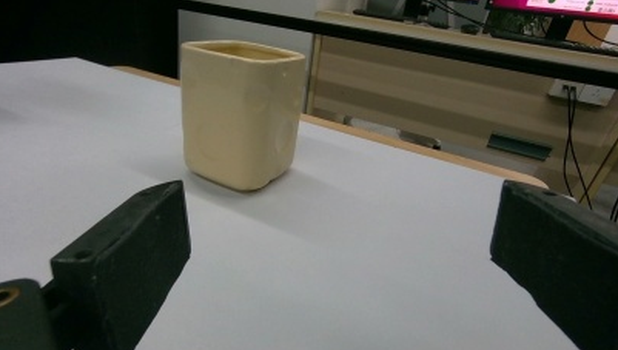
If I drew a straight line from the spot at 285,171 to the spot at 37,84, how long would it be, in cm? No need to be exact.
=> ~40 centimetres.
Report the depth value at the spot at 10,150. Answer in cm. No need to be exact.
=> ~29 centimetres.
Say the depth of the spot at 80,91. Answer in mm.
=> ~461 millimetres.
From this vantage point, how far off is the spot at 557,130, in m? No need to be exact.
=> ~1.19 metres.
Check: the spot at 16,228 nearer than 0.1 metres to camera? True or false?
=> False.
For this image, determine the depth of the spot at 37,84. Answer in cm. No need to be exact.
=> ~46 centimetres.
